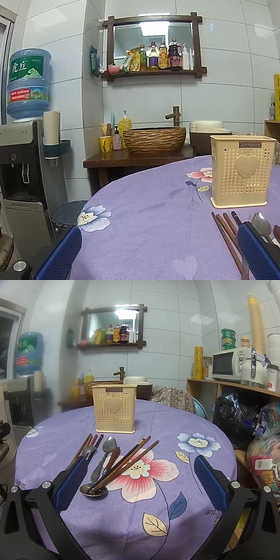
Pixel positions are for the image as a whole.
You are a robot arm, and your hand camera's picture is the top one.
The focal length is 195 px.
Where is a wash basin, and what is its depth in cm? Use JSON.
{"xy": [154, 140], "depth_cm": 101.6}
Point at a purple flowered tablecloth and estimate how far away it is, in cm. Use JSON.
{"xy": [159, 241], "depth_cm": 30.5}
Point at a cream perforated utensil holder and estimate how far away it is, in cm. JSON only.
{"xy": [242, 173], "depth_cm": 38.4}
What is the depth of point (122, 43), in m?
1.267
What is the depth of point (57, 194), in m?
0.999
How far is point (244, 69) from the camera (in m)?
1.297
